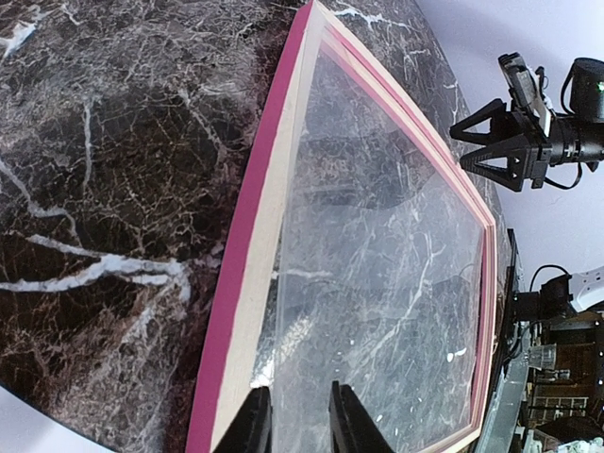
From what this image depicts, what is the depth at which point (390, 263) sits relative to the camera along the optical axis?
24.0 cm

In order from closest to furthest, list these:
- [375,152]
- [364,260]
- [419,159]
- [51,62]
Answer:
[51,62] < [364,260] < [375,152] < [419,159]

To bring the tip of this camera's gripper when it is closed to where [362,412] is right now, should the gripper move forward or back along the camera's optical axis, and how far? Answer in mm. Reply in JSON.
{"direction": "back", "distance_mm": 20}

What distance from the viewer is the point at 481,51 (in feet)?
1.573

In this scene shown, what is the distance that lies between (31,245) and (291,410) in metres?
0.147

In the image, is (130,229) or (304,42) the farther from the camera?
(304,42)

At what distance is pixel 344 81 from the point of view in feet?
0.766

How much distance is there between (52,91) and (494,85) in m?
0.674

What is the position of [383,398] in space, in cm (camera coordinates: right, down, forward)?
(6.8, 12.9, 21.5)

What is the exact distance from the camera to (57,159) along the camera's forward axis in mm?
97

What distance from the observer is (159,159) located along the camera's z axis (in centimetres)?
12.7

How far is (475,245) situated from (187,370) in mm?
421

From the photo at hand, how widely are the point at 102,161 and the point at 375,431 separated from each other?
12.8cm

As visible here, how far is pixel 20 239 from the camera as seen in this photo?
8.5 cm

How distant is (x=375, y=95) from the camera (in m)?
0.261

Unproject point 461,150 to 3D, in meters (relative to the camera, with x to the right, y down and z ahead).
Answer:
(0.247, -0.114, 0.427)

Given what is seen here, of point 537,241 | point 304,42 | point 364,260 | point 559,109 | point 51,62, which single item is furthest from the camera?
point 537,241

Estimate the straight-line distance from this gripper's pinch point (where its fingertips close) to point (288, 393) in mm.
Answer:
74

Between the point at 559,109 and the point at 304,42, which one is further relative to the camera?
the point at 559,109

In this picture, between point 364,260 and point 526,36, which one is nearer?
point 364,260

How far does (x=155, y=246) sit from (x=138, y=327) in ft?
0.109

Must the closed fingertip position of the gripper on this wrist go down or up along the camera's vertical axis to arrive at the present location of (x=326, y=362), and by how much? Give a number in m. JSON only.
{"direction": "down", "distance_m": 0.025}

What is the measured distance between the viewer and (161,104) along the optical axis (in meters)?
0.130

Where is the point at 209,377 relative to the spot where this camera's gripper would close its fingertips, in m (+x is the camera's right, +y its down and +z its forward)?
(-0.038, 0.008, 0.029)

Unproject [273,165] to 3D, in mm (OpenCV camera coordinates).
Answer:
(-10, -30, 154)

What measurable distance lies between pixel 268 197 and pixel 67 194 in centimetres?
8.8

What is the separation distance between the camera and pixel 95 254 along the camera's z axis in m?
0.105
